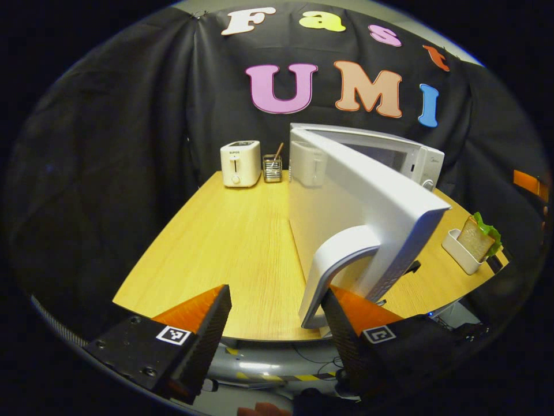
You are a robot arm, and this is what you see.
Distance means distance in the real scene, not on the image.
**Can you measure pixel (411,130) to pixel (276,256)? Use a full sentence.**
Measured point to point, pixel (411,130) and pixel (276,256) are 91 centimeters apart.

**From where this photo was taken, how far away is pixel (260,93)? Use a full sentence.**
Measured from the camera, pixel (260,93) is 65 centimeters away.

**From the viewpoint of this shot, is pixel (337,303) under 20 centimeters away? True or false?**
True

